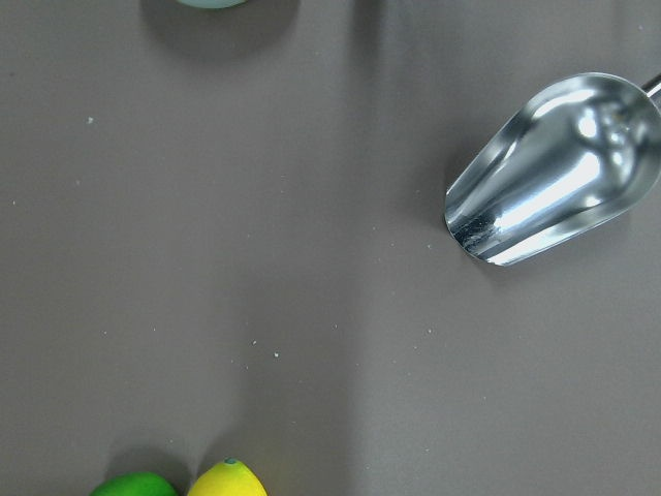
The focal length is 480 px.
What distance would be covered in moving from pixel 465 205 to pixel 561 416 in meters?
0.168

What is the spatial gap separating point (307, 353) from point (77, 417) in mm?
198

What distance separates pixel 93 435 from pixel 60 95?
0.932ft

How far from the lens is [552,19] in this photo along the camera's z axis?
35.8 centimetres

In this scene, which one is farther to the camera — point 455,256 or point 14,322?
point 14,322

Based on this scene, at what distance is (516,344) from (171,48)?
0.359 meters

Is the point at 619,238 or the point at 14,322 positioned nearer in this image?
the point at 619,238

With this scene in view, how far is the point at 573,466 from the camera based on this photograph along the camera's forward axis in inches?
13.46

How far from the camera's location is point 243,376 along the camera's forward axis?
1.228ft

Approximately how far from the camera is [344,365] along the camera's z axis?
365 mm

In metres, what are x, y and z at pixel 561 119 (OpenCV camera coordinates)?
(0.157, -0.087, 0.327)

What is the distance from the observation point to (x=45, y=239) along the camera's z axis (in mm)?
399

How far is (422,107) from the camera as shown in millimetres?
367

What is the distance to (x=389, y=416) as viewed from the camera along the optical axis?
0.359 m

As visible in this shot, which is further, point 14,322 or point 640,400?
point 14,322

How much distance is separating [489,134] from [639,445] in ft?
0.814

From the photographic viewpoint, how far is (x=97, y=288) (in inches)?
15.44

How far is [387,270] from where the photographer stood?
14.34 inches

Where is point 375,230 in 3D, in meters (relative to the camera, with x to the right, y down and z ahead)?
(0.034, -0.012, 0.367)

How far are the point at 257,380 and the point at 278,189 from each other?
5.93 inches

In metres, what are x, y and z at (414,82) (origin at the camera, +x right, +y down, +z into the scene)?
(0.064, -0.127, 0.368)
